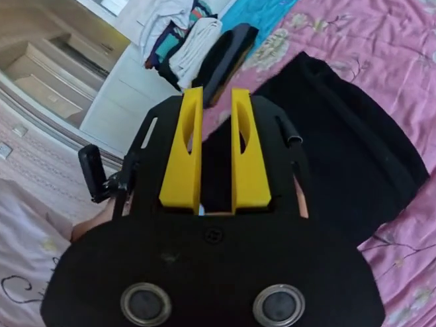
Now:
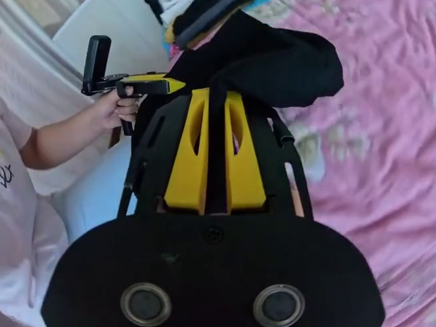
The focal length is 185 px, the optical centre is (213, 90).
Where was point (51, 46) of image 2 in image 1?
[80, 135]
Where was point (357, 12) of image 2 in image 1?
[343, 18]
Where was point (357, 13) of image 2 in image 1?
[343, 19]
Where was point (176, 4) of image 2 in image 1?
[188, 70]
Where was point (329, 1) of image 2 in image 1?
[317, 19]
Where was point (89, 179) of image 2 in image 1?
hidden
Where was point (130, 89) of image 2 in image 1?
moved
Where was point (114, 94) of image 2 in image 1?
moved
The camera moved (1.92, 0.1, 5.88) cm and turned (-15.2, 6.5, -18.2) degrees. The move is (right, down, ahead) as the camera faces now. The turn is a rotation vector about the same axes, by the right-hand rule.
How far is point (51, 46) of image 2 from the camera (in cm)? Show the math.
In image 1: (80, 135)
Lens distortion: too large to triangulate
Depth by eye ≈ 117.9 cm
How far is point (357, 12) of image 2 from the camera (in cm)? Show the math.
In image 1: (343, 18)
Lens distortion: too large to triangulate
Depth by eye ≈ 35.1 cm
